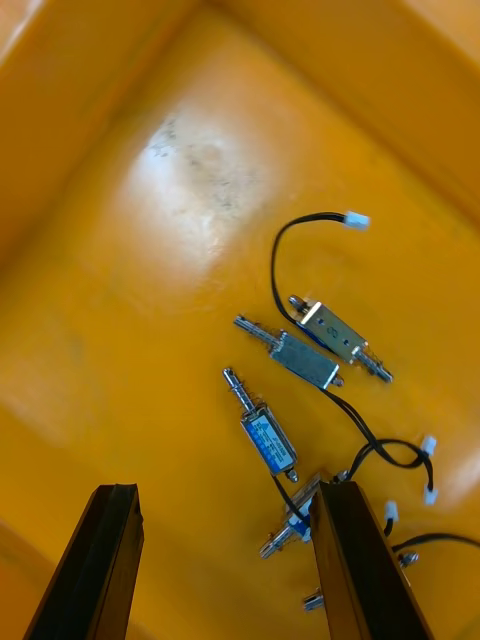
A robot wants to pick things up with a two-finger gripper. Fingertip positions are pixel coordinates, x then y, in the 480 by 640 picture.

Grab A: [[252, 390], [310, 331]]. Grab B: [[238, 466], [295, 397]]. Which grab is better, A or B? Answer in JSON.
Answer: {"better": "B", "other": "finger_hits_object"}

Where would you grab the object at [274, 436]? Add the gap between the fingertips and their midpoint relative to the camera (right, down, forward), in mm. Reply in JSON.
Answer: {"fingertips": [[223, 432], [287, 394]], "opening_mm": 36, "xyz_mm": [12, 50, 190]}

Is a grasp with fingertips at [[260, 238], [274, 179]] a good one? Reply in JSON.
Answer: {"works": false, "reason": "misses"}

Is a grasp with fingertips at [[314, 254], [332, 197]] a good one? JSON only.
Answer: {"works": true}

